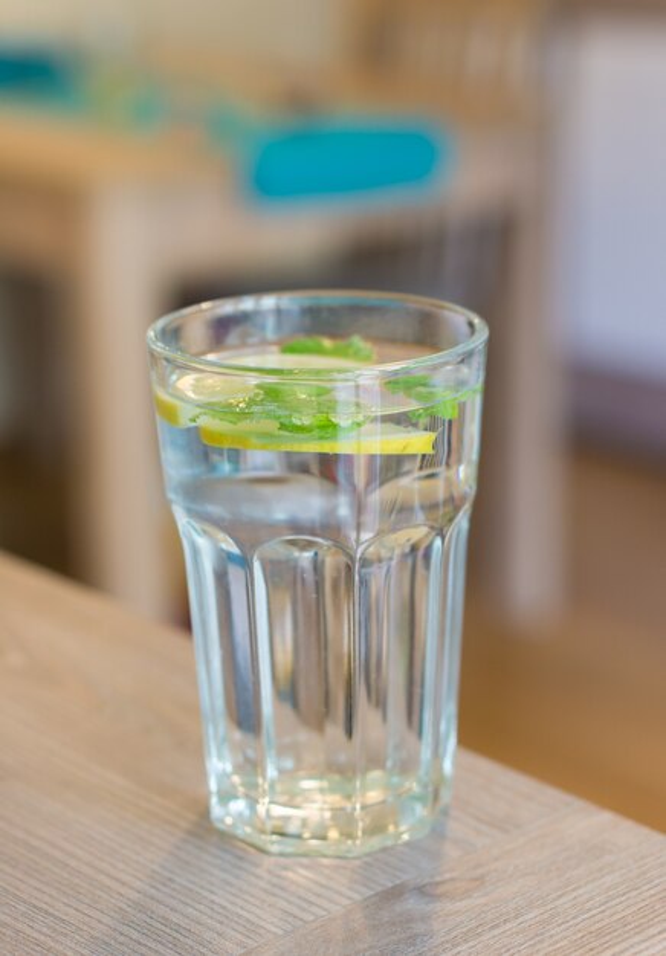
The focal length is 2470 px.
Prompt: Is the separation between the lemon slice at (321, 446) and the camera under 900 mm?
A: No B: Yes
Response: B

Prompt: Report the depth value at the clear glass tumbler at (323, 553).
A: 1387 mm B: 641 mm C: 297 mm D: 137 mm
Response: B

Prompt: Tell me if the glass base at (327, 823) is nearer to the camera than 1000 mm.
A: Yes B: No
Response: A

Prompt: More than 400 mm between the camera and the glass rim at (315, 295)?
A: Yes B: No
Response: A

Prompt: I'd like the distance from the camera to the spot at pixel (263, 735).
A: 1223 mm B: 652 mm
Response: B

